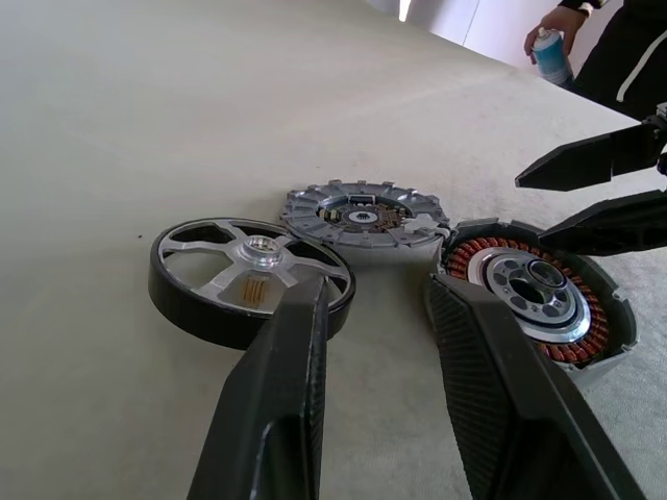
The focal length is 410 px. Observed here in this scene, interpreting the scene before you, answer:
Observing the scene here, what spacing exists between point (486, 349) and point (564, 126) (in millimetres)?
453

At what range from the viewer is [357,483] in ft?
0.455

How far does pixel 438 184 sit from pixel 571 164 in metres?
0.090

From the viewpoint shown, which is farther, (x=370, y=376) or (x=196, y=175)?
(x=196, y=175)

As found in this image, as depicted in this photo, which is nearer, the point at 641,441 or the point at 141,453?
the point at 141,453

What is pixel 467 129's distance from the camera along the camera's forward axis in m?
0.380

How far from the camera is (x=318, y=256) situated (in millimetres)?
191

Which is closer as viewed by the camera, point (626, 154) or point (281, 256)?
point (281, 256)

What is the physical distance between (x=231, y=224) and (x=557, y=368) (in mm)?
158

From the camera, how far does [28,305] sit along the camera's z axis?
6.62 inches

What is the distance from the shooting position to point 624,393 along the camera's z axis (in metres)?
0.186

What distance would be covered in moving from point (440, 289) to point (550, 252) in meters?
0.147

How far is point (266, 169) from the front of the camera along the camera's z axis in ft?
0.897

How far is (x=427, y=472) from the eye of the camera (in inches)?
5.74

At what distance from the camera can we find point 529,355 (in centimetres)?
6.8

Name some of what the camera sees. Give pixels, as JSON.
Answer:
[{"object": "can", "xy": [549, 49]}]

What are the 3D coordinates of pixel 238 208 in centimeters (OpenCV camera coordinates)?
(-5.3, -2.4, 23.8)

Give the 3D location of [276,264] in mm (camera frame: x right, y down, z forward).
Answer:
(-22, 6, 169)
